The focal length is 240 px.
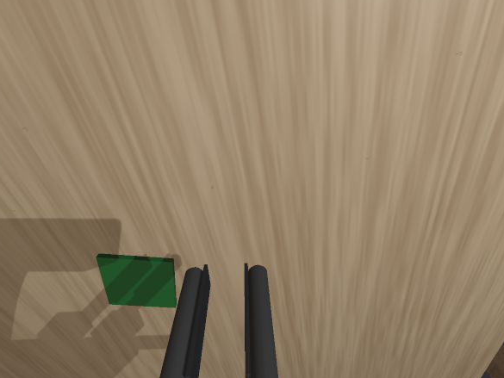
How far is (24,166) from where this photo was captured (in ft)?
0.480

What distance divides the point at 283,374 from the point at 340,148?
0.280 meters

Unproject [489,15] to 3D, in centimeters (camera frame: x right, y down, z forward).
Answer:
(11.2, -8.2, 11.1)

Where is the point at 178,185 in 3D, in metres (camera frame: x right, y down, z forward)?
(-0.048, -0.003, 0.155)

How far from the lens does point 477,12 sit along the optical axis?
0.363 feet

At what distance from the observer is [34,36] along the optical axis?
0.112 metres

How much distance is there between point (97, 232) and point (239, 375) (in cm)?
23.8

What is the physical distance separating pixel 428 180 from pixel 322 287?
4.61 inches

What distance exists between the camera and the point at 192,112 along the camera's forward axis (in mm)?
131

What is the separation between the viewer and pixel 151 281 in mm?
196

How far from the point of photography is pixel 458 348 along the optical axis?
0.864 ft

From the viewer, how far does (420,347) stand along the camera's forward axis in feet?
0.858

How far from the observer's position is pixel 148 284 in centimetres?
19.8

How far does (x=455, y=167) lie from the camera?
15.2 cm

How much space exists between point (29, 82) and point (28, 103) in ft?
0.039

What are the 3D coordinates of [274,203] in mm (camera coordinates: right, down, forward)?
(16, 9, 163)

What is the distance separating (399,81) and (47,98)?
188 mm

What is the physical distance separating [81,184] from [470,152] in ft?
0.800
